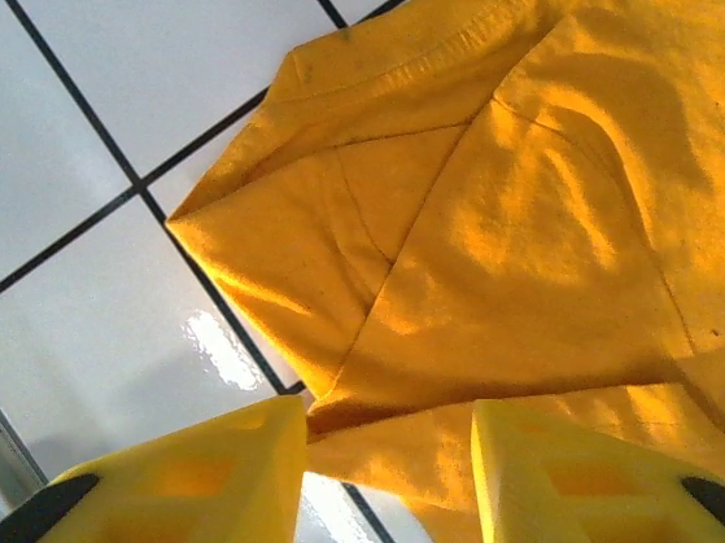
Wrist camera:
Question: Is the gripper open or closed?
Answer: The gripper is open.

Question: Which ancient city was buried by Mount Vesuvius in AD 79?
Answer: Pompeii was buried by the eruption of Mount Vesuvius.

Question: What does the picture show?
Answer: A yellow-orange piece of clothing lies folded over on a white tiled surface with dark grout lines, with two yellow gripper fingers in front.

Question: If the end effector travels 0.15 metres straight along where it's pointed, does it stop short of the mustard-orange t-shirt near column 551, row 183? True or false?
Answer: false

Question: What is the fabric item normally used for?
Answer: Wearing on the body

